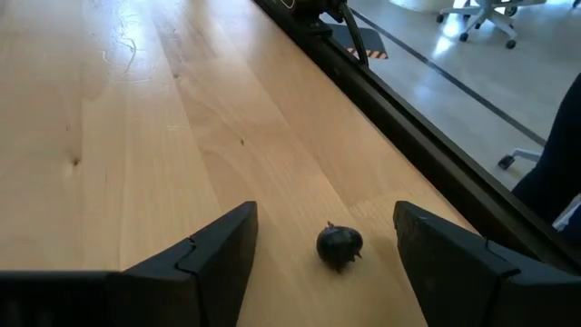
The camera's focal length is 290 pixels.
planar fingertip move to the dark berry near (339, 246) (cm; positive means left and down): -0.6, 0.3
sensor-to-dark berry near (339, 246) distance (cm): 9.8
